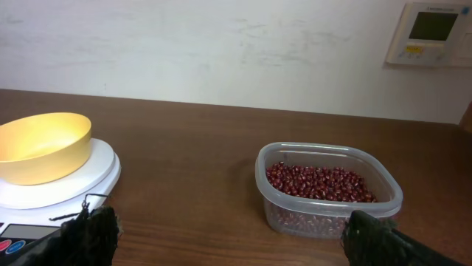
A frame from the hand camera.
### Tool tip moves 100mm along its heading. Still short of the bowl at pixel (45, 140) afterwards? Return JSON.
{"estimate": true}

### What is the depth value of the scale at pixel (38, 202) in millimeters? Return JSON.
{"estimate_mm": 272}

### Is the scale at pixel (38, 202) right of the gripper or left of it? Return JSON.
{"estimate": "left"}

